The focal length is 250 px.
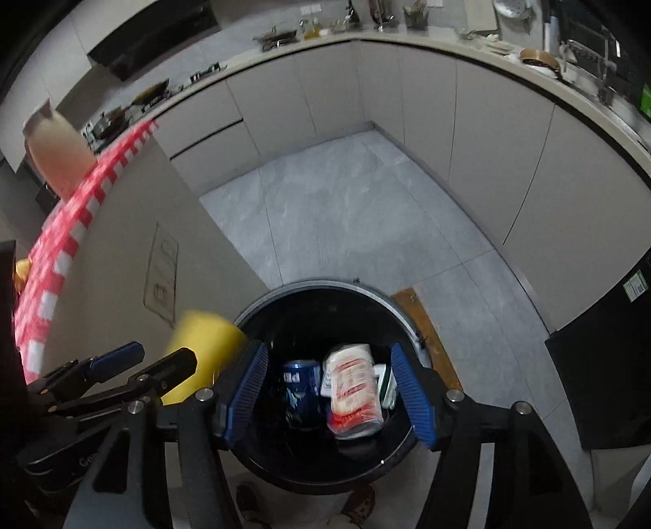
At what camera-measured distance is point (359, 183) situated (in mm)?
1364

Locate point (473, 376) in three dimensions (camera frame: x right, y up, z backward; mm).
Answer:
(533, -351, -756)

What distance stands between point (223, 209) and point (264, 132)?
605mm

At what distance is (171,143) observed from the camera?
124.1 cm

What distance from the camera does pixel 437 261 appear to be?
40.07 inches

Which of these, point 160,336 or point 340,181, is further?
point 340,181

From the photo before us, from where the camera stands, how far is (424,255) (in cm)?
104.8

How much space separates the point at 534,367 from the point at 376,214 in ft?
3.390

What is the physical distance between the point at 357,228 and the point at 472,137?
27.43 inches

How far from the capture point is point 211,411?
6.9 centimetres

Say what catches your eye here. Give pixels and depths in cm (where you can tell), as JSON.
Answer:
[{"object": "dark blue can", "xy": [301, 379], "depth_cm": 31.7}, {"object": "pale pink jug", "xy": [57, 151]}, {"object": "small white-and-green packet", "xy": [385, 383], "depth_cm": 29.2}, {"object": "red-and-white milk carton", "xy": [352, 391]}]

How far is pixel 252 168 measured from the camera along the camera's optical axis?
1.670 metres

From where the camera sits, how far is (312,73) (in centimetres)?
118.4

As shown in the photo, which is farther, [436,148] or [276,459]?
[436,148]

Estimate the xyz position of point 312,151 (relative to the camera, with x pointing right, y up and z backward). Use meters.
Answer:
(-0.112, 0.934, -1.643)

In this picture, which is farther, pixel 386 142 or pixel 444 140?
pixel 386 142

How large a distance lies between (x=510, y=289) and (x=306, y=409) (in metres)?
1.004

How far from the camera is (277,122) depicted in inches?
56.17
